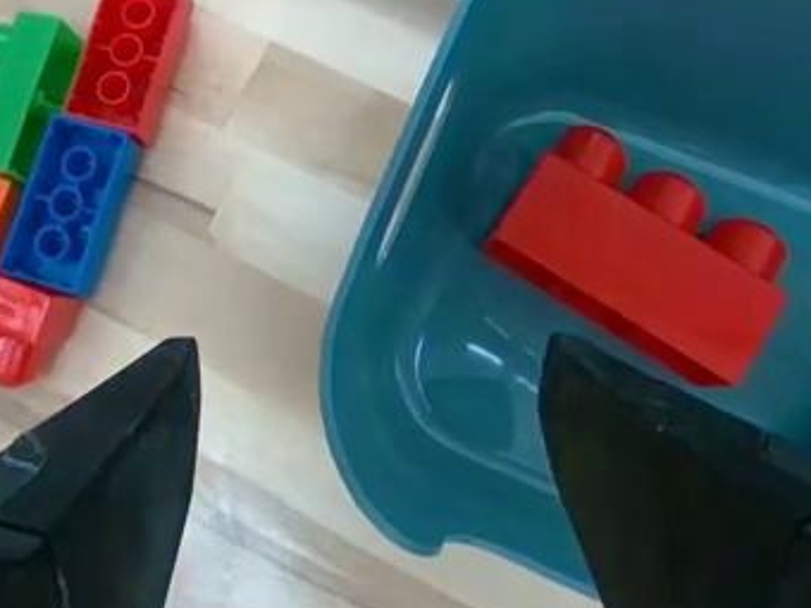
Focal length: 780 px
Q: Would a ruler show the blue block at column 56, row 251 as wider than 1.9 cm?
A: Yep.
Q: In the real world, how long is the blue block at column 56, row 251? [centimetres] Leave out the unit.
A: 6.5
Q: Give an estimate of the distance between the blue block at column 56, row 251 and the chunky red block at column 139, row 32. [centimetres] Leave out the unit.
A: 9.2
